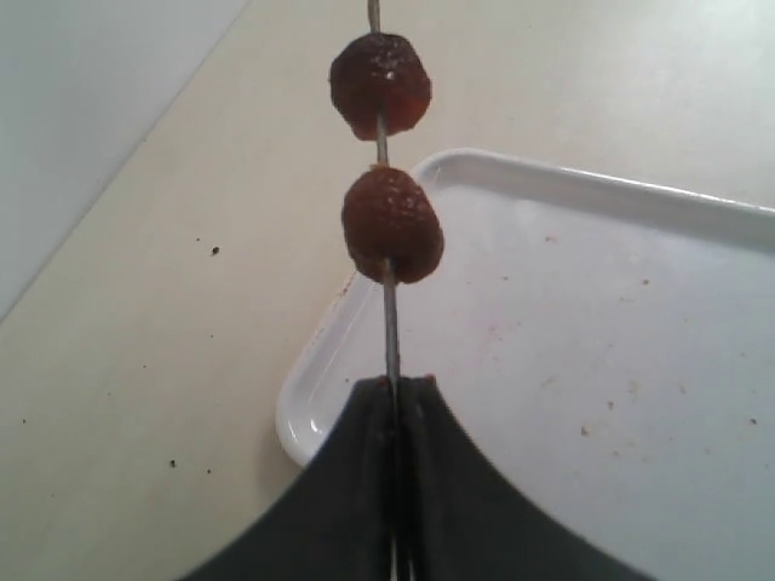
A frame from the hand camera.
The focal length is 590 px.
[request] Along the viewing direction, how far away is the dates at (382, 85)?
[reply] 13 cm
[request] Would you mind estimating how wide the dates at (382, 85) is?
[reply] 2 cm
